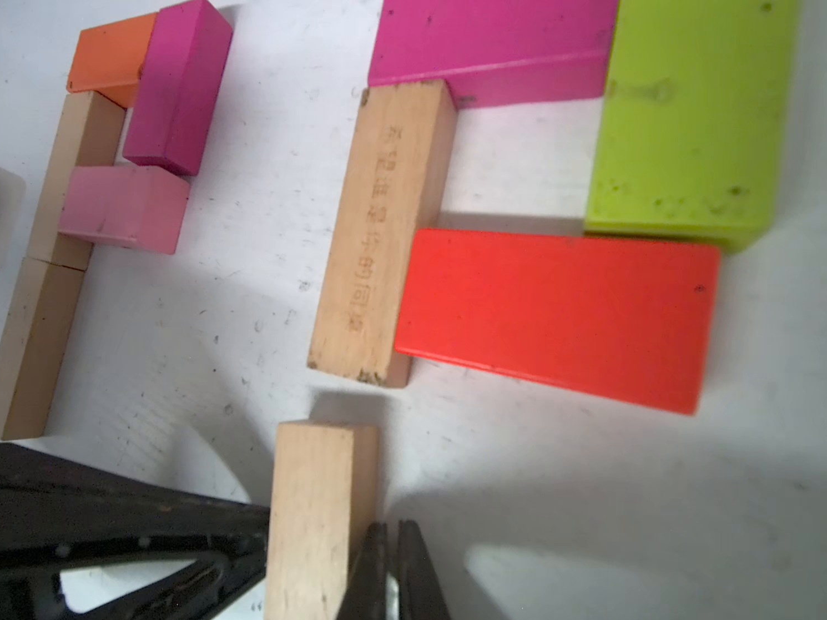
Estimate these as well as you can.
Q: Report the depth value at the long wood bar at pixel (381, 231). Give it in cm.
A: 9.9 cm
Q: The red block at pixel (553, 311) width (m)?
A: 0.030 m
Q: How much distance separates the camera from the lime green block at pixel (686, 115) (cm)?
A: 7.4 cm
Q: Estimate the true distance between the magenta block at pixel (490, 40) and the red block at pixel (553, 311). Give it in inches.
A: 2.6 in
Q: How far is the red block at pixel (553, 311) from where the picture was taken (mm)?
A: 79 mm
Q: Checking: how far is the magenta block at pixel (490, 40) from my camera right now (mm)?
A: 92 mm
